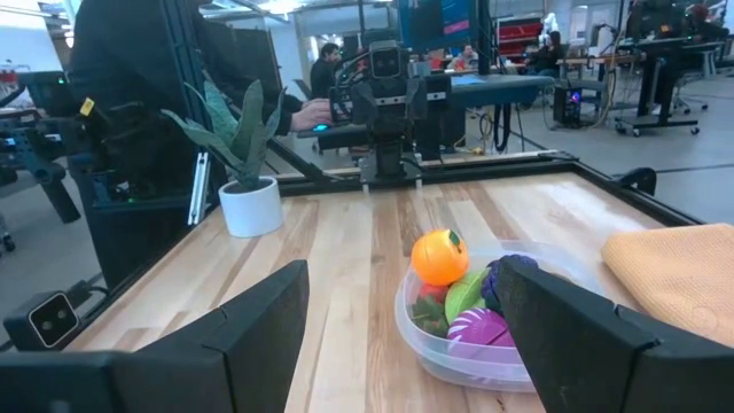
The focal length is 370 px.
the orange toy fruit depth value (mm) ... 343
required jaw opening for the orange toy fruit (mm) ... 53
